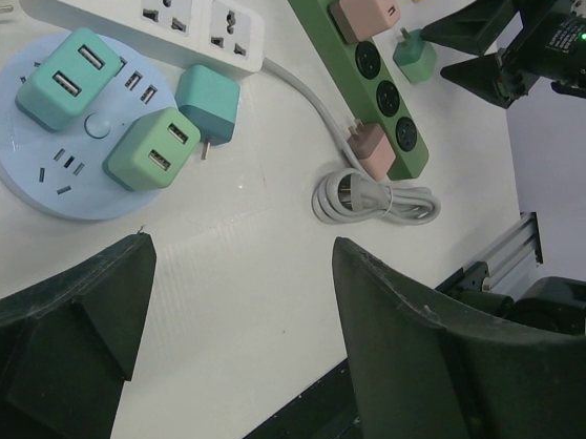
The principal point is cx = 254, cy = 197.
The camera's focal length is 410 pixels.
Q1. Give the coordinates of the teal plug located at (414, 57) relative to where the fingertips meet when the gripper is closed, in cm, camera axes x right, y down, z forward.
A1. (18.1, -17.0, 30.1)

